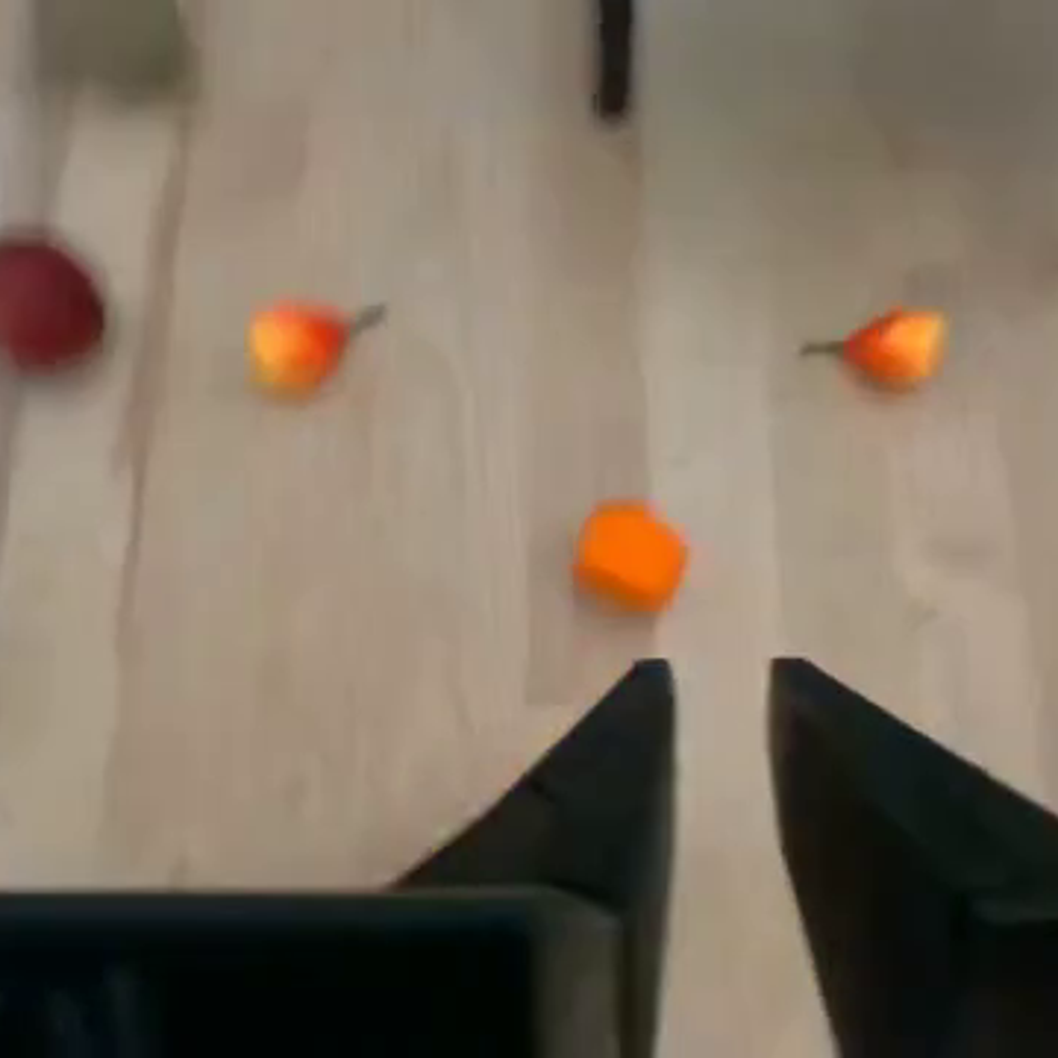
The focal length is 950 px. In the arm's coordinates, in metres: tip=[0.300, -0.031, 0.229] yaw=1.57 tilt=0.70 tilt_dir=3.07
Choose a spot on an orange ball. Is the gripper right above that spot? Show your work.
Orange ball: pixel (627, 553)
Spot straight below the gripper: (614, 813)
Gap right in the picture ≈ 0.002 m
Gap up in the picture ≈ 0.082 m
Picture right, in the arm's axes = (cos(yaw), sin(yaw)) = (cos(1.57), sin(1.57)) = (0.001, 1.000)
Picture up, in the arm's axes = (-sin(yaw), cos(yaw)) = (-1.000, 0.001)
Move = gap right × picture right + gap up × picture up = 0.002 × (0.001, 1.000) + 0.082 × (-1.000, 0.001) = (-0.082, 0.002) m
Target = tip + move = (0.300, -0.031) + (-0.082, 0.002) = (0.218, -0.029) m
Length of the move = √((-0.082)² + 0.002²) = 0.082 m
Lined up (within 0.02 m)? 0.082 ≥ 0.02, so no
